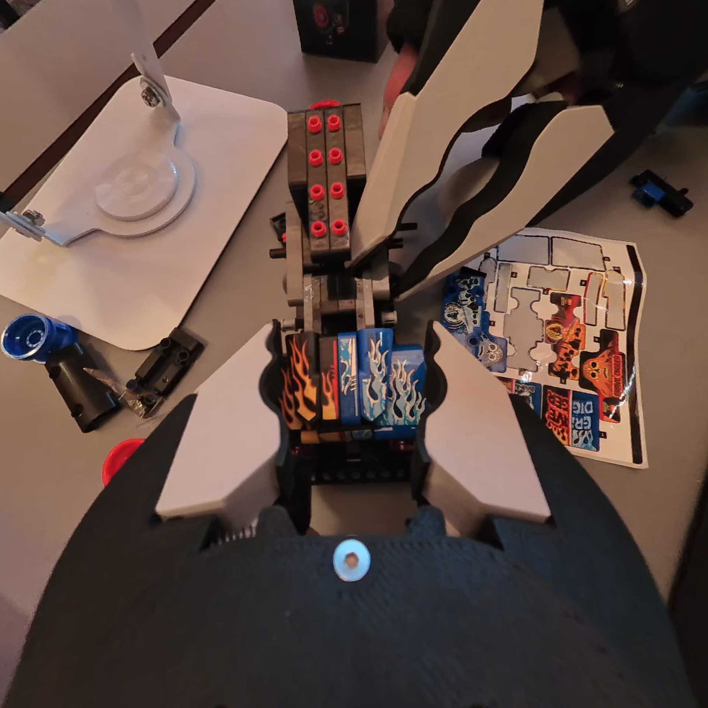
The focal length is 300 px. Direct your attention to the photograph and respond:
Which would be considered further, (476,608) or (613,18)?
(613,18)

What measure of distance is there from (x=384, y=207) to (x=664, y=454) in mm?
199

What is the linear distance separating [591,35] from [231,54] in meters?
0.304

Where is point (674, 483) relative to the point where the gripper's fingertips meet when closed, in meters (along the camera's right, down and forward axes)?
(0.171, 0.085, 0.007)

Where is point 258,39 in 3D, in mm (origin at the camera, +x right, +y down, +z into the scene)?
(-87, -288, 272)

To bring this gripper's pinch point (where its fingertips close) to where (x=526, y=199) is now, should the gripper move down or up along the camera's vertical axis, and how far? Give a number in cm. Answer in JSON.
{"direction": "up", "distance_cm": 4.7}

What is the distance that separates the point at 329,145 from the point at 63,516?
0.819 ft

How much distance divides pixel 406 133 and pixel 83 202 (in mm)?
261

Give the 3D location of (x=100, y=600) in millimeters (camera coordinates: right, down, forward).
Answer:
(-41, 40, 48)

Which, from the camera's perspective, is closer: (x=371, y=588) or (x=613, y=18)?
(x=371, y=588)

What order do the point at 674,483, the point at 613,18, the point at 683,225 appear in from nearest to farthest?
the point at 613,18 → the point at 674,483 → the point at 683,225

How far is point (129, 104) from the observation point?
25.5 centimetres

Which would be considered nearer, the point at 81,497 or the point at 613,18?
the point at 613,18

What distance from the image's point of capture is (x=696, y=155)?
0.686ft

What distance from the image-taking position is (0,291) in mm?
214

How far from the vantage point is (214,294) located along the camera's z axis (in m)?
0.207

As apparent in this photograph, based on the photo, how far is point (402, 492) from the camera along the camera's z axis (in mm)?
166

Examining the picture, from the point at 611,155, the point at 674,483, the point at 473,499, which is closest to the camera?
the point at 473,499

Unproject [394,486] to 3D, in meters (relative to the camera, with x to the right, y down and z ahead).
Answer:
(0.023, 0.075, 0.167)

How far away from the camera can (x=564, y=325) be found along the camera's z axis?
0.606ft

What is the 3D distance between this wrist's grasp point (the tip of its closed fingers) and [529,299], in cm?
12.1

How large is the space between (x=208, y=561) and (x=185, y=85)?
360 millimetres

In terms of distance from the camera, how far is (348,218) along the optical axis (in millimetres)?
119

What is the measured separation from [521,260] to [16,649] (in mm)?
368

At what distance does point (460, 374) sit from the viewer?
0.320ft

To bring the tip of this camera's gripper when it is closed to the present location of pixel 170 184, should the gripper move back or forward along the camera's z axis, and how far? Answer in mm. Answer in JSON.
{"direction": "forward", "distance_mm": 69}

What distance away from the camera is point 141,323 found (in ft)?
0.661
